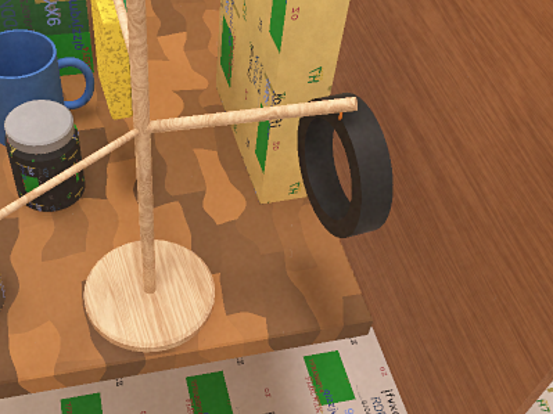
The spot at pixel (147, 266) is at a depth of 64.2 centimeters.
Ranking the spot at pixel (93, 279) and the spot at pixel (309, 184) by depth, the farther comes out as the spot at pixel (93, 279).
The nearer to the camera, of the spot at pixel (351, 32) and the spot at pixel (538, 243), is the spot at pixel (538, 243).
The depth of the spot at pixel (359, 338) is 142.2 centimeters.
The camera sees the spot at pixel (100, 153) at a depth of 49.8 centimeters.
